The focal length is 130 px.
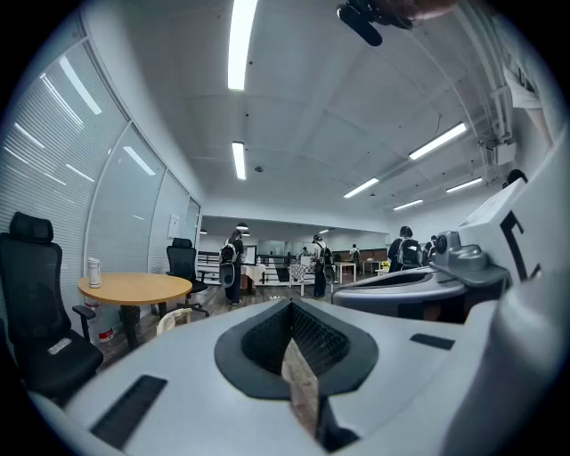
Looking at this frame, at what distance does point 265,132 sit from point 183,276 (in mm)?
3340

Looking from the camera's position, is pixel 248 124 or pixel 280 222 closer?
pixel 248 124

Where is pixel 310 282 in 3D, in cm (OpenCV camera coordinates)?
(78.5, 175.3, 418.0)

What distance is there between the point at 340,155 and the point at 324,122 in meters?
1.14

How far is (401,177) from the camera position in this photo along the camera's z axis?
3.51m

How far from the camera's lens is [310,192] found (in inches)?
190.39

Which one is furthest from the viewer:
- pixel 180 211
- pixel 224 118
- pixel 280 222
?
pixel 280 222

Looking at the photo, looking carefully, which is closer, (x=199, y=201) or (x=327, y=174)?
(x=199, y=201)

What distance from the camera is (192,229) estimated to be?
3.27 m

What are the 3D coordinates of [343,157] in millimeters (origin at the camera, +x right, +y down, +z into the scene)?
(1566, -1985, 3275)

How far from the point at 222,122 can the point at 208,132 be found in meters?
0.43

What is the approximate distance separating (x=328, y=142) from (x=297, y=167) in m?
1.22

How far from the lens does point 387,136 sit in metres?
2.32

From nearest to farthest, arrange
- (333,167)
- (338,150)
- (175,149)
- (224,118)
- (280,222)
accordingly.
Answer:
(175,149) < (224,118) < (338,150) < (333,167) < (280,222)

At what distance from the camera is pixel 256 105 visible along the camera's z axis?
6.599ft

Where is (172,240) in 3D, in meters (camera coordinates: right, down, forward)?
(-2.263, 0.215, 2.198)

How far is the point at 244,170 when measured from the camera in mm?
2772

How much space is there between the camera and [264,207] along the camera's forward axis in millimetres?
4326

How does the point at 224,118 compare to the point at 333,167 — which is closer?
the point at 224,118

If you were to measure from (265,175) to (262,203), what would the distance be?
0.94 m

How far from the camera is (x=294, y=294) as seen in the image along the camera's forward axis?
3.24 metres

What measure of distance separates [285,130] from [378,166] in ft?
9.54

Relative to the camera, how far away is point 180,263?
182.5cm
